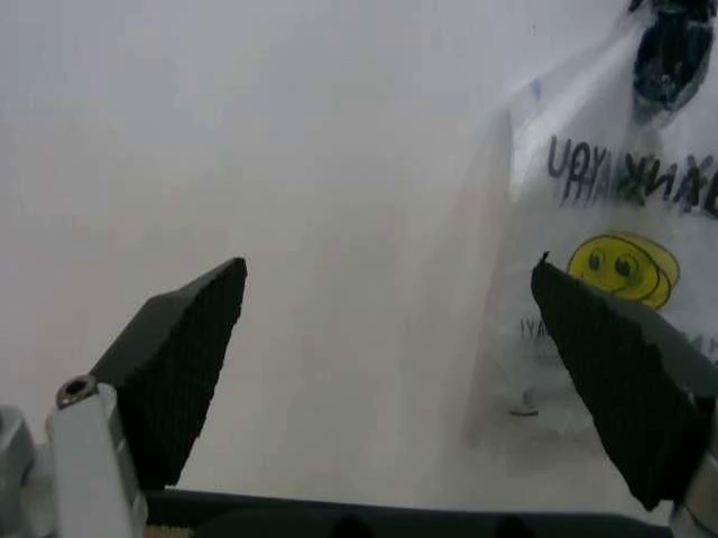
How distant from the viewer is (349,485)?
20.90 inches

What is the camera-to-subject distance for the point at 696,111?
1.208 ft

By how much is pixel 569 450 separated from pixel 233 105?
22.09 inches

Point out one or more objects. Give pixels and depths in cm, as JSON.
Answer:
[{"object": "smiley bag", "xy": [617, 257], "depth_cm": 41.2}]

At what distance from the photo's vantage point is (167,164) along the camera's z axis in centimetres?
41.1

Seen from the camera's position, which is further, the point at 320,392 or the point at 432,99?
the point at 320,392

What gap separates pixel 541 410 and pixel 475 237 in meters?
0.169

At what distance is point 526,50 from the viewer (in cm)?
38.4

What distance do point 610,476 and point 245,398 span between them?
53.4 cm

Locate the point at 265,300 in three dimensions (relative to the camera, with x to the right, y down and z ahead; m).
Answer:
(-0.114, 0.030, 0.454)

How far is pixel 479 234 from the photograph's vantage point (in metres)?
0.435

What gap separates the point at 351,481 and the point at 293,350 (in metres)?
0.180

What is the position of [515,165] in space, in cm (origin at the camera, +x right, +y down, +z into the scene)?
(15.4, -7.6, 35.3)

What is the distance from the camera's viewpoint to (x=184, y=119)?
398mm

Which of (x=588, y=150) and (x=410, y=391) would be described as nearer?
(x=588, y=150)

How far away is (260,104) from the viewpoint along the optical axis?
0.395 meters

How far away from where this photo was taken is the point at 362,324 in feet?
1.521
